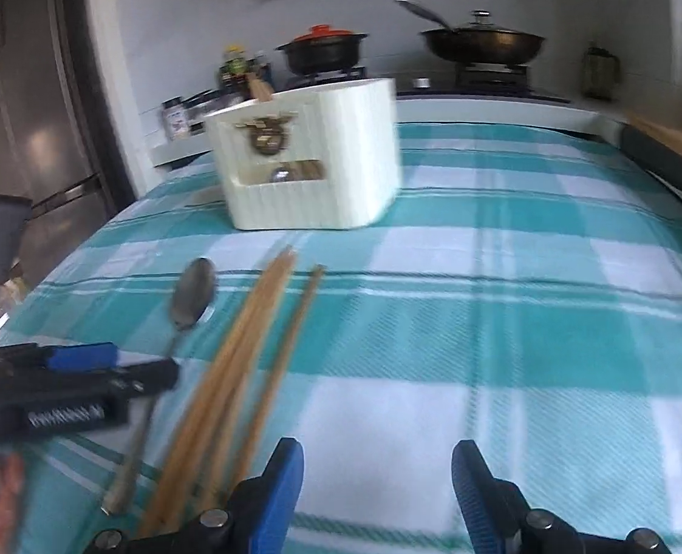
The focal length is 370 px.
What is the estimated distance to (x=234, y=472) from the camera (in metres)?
0.146

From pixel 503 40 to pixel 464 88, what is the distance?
16.4cm

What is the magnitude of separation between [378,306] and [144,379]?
144 millimetres

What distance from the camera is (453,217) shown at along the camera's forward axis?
323mm

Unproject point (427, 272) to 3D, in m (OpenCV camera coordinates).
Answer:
(0.060, -0.004, 0.254)

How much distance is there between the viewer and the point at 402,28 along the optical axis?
3.400 ft

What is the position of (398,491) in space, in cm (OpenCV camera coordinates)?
(2.2, 8.4, 12.9)

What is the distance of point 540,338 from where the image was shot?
18.4 cm

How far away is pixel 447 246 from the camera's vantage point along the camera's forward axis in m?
0.281

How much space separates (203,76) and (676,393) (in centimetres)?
131.0

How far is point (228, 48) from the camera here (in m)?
1.093

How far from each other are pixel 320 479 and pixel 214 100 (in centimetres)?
106.6

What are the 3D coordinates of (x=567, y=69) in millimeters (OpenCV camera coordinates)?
(705, -735, 930)

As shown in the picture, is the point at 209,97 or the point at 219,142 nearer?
the point at 219,142

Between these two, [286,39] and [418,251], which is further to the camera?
[286,39]

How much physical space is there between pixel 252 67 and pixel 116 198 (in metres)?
0.629

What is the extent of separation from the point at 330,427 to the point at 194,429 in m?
0.071

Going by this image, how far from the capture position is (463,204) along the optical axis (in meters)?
0.344

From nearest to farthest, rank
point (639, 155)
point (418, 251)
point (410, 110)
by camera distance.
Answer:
point (418, 251) < point (639, 155) < point (410, 110)

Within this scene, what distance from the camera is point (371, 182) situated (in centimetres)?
31.9

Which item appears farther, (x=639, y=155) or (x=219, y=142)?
(x=639, y=155)

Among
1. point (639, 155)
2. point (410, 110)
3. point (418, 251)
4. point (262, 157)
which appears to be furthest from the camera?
point (410, 110)

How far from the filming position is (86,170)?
0.854 m
